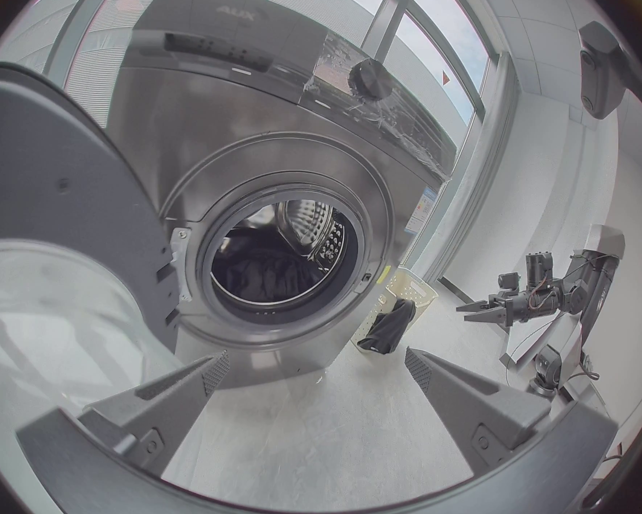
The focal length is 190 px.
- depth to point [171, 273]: 0.186 meters
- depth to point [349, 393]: 0.618 meters
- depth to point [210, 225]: 0.227 meters
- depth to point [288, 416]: 0.473 meters
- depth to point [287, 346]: 0.457 meters
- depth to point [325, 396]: 0.580 meters
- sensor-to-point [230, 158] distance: 0.193 meters
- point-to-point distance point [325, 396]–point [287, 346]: 0.312 meters
